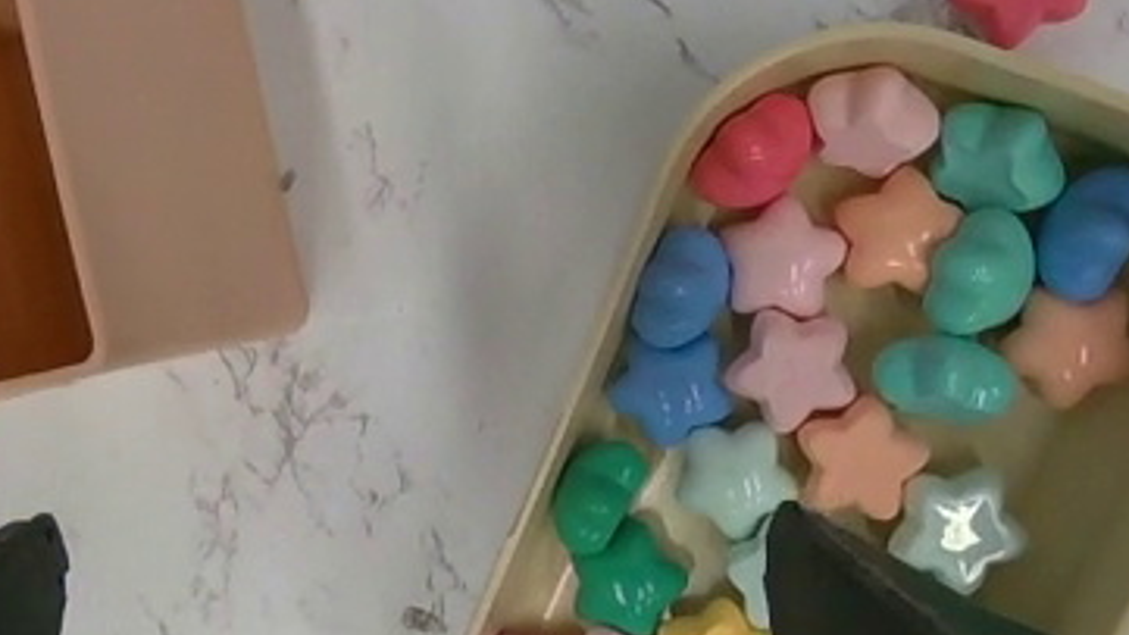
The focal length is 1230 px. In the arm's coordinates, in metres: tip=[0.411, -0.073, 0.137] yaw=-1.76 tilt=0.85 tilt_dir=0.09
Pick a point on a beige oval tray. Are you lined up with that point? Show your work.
Beige oval tray: at (1111, 480)
Spot straight below the gripper: (559, 458)
Offset right in the picture: about 0.098 m
Offset up in the picture: about -0.004 m
Picture right, in the arm's axes = (cos(yaw), sin(yaw)) = (cos(-1.76), sin(-1.76)) = (-0.188, -0.982)
Picture up, in the arm's axes = (-sin(yaw), cos(yaw)) = (0.982, -0.188)
Move = offset right * picture right + offset up * picture up = 0.098 * (-0.188, -0.982) + (-0.004) * (0.982, -0.188) = (-0.022, -0.095) m
Target = tip + move = (0.411, -0.073) + (-0.022, -0.095) = (0.389, -0.168) m
Length of the move = sqrt((-0.022)^2 + (-0.095)^2) = 0.098 m
Lined up (within 0.02 m)? 0.098 >= 0.02, so no
